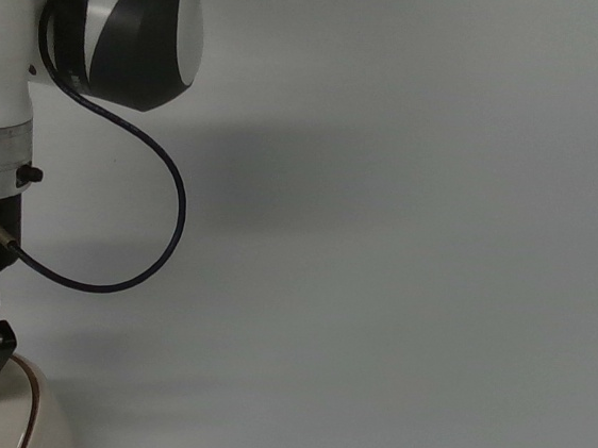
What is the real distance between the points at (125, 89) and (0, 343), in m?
0.190
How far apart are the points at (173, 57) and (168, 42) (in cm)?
1.2
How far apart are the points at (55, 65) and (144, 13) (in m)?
0.074
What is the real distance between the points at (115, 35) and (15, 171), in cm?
11.0
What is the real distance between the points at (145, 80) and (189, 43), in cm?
4.0
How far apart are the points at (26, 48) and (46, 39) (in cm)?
4.6
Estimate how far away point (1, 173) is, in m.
0.601
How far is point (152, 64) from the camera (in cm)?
62.8
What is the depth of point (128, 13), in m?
0.614
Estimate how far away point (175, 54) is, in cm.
63.4
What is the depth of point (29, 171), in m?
0.618
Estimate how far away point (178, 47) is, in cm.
63.2
